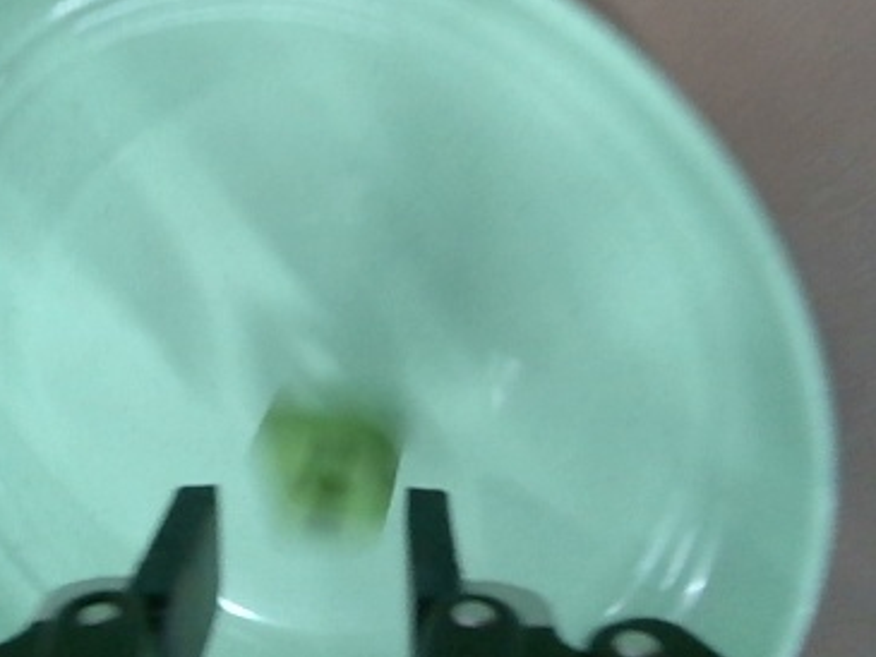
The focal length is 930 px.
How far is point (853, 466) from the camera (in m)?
0.17
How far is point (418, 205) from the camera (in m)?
0.17
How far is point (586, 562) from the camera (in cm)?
18.3
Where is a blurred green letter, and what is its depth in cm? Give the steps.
Location: (327, 466)
Opposite edges: (309, 529), (341, 387)
Size in the image = sqrt((341 - 309)^2 + (529 - 387)^2) = 146 px
Actual size ≈ 2.8 cm
Depth = focal length * actual size / size in the image = 930 * 2.8 / 146 = 17.8 cm
